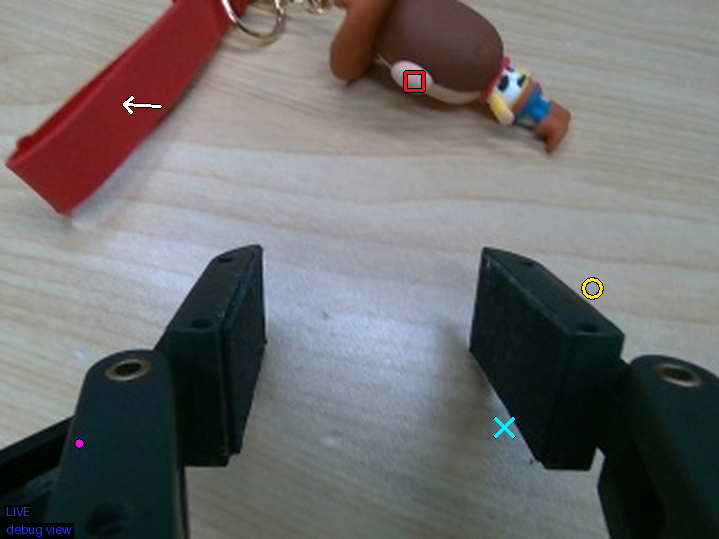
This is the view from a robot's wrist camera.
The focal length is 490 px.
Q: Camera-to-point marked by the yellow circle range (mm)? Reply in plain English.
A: Roughly 124mm from the viewpoint.
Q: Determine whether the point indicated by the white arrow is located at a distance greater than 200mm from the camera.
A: No
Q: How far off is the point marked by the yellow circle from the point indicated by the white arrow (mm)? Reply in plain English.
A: Roughly 128mm in a straight line.
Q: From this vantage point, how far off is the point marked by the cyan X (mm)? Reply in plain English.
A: It's about 106mm away.
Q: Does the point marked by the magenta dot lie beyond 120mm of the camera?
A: No
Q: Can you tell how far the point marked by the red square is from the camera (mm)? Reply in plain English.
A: That's 134mm.
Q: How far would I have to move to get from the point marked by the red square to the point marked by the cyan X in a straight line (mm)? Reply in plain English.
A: Around 91mm.
